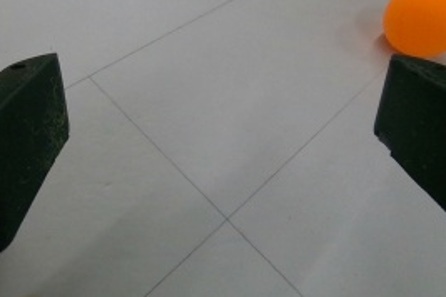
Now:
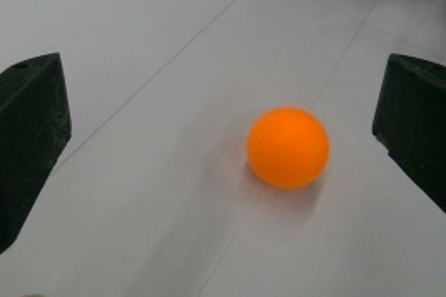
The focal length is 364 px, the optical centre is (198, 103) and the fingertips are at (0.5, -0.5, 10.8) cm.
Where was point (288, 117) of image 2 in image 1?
out of view
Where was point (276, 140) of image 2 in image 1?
[419, 5]
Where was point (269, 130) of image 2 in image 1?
out of view
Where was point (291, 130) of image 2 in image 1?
out of view
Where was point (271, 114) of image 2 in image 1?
out of view
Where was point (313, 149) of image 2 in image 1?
out of view
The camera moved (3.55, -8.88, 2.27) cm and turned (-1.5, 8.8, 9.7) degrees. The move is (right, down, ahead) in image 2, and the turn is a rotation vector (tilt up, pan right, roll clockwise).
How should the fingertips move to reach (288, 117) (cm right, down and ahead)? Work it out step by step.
Same point in image 1: out of view, so can't triangulate
Estimated depth ≈ 17.2 cm
Right of the camera = (x - centre x) · depth / focal length = (288 - 198) · 17.2 / 364 = 4.3 cm
Down from the camera = (y - centre y) · depth / focal length = (117 - 103) · 17.2 / 364 = 0.7 cm
From the fingertips = (right, down, depth) - fingertips = (4.3, 0.7, 17.2) - (0.5, -0.5, 10.8) = (3.8, 1.2, 6.4) cm
Between the fingers? no
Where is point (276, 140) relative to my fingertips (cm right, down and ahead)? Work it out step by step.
Same point in image 1: (419, 5)
Lens distortion: small
Without the rotation = (419, 5) rotated by (1.5, -8.8, -9.7) degrees = (332, -27)
Parallax in y = -27 - 140 = -167 px
Pixels from centre = -27 - 103 = -130 px
Depth = (focal length · move down - pixels from centre · move ahead) / parallax = (364 · (-8.88) - (-130) · 2.27) / (-167) = (-3232.32 - (-295.1)) / (-167) = -2937.22 / (-167) = 17.6 cm
Right of the camera = (x - centre x) · depth / focal length = (276 - 198) · 17.6 / 364 = 3.8 cm
Down from the camera = (y - centre y) · depth / focal length = (140 - 103) · 17.6 / 364 = 1.8 cm
From the fingertips = (right, down, depth) - fingertips = (3.8, 1.8, 17.6) - (0.5, -0.5, 10.8) = (3.3, 2.3, 6.8) cm
Between the fingers? no
